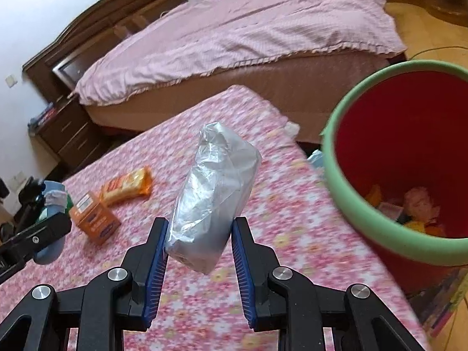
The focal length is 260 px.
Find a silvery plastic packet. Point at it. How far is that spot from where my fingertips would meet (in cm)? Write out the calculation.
Where the fingertips would meet: pixel (204, 229), depth ≈ 12.9 cm
Silvery plastic packet: pixel (216, 190), depth ≈ 11.6 cm
Forward = object depth − fingertip depth = 11.6 − 12.9 = -1.3 cm
Right of the fingertips ≈ 0.5 cm
Down from the fingertips ≈ -2.2 cm
Distance = √(forward² + right² + down²) = √((-1.3)² + 0.5² + (-2.2)²) = 2.6 cm
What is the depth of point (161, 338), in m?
0.180
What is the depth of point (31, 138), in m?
1.814
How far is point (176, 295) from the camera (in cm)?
20.9
